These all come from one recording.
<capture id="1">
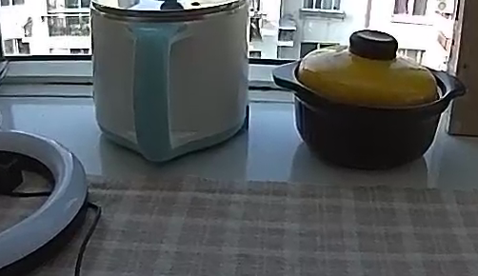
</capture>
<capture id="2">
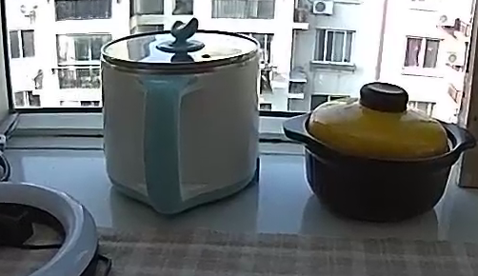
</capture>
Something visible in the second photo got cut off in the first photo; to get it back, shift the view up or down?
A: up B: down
A: up
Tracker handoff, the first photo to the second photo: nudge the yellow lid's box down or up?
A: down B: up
A: down
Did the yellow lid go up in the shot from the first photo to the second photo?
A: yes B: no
B: no
